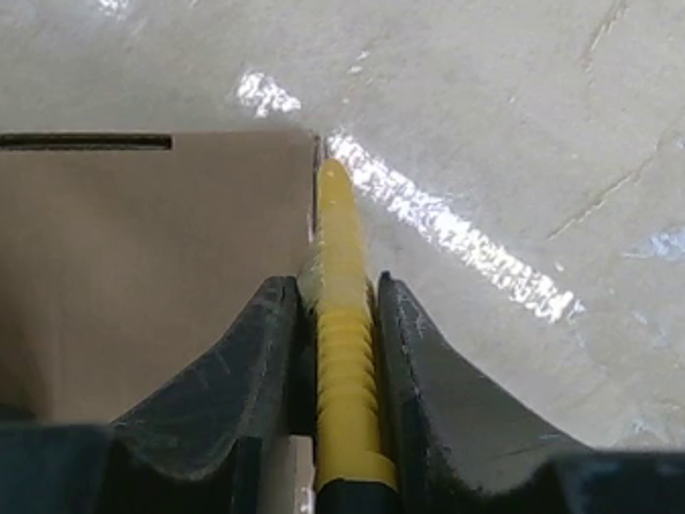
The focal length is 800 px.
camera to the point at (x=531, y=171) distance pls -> 0.266 meters
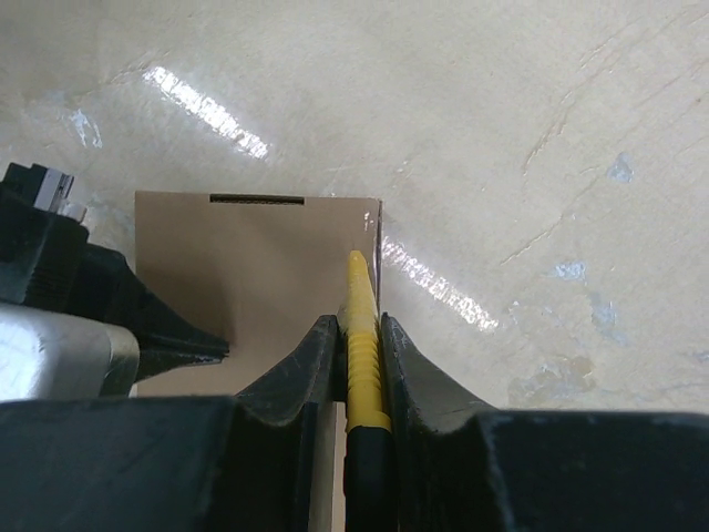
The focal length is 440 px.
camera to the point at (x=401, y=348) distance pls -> 0.110 meters
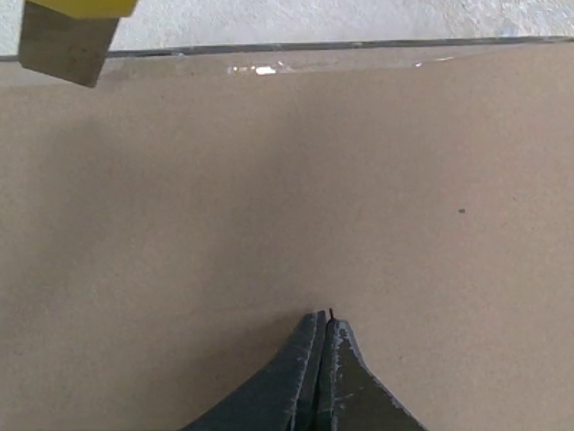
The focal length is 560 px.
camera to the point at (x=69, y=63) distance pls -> 0.129 meters
